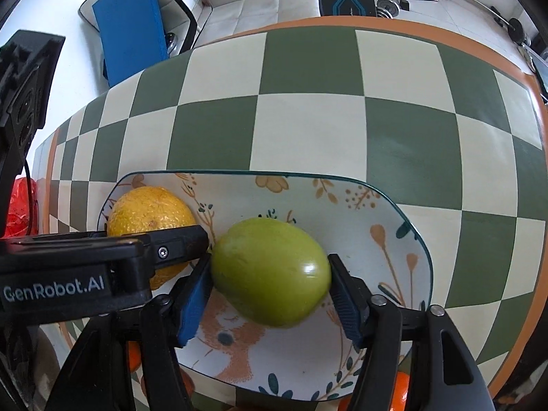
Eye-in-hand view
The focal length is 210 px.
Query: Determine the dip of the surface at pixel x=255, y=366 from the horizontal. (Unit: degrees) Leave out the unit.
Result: 34
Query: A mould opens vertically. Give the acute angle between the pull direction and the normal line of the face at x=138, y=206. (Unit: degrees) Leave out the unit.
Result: 45
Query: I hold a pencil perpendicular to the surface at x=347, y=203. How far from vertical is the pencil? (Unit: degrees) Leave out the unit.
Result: 33
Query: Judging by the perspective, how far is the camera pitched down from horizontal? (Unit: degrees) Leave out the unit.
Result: 76
